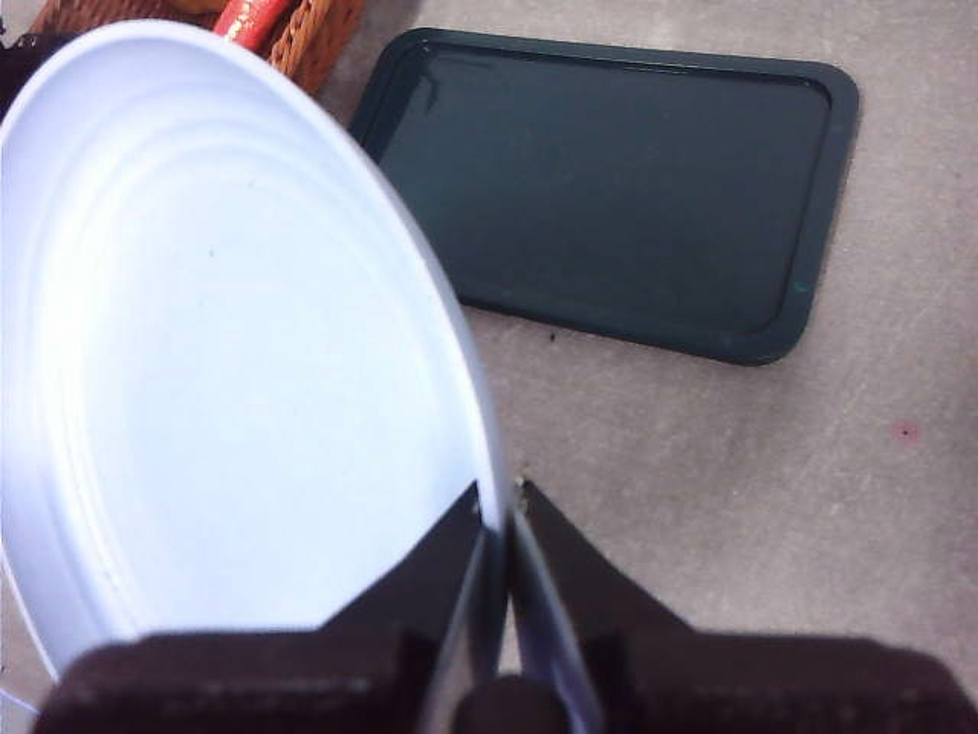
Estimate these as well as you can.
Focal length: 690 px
The longest measurement of the tray is around 277 mm.
Measured from the camera, the blue plate is 175 mm away.
The range from the camera to the tray is 359 mm.
